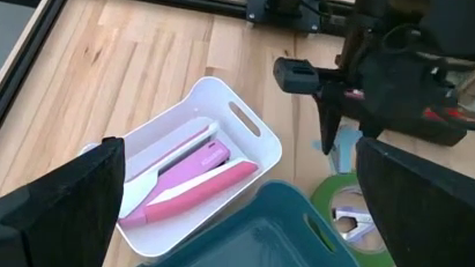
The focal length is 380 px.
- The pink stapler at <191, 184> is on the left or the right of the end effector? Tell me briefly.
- Left, as far as I can tell.
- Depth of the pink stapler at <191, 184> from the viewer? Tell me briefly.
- Depth: 43.5 cm.
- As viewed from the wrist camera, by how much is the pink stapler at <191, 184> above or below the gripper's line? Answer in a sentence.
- Offset is 19.3 cm down.
